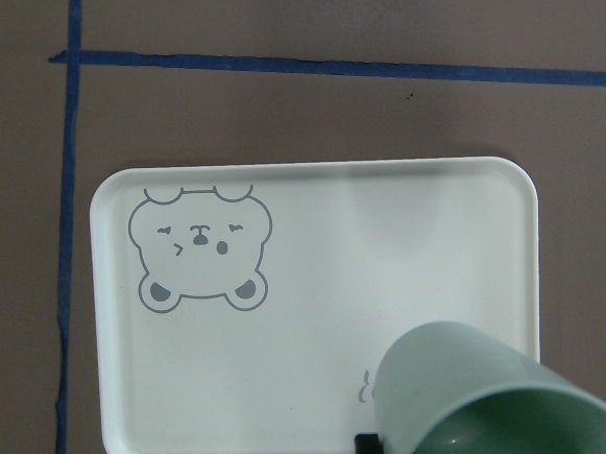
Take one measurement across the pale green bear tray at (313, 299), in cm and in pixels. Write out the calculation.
True span ≈ 31.8 cm
Opposite edges: (95, 316), (538, 301)
Apparent span = √((538 - 95)² + (316 - 301)²) = 443 px
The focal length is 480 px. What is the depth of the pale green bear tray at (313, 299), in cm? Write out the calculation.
Depth = focal length · true span / apparent span = 480 · 31.8 / 443 = 34.5 cm
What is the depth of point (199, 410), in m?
0.352
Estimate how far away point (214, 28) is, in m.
0.342
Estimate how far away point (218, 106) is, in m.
0.344
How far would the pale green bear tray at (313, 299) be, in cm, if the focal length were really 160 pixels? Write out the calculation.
Depth = focal length · true span / apparent span = 160 · 31.8 / 443 = 11.5 cm
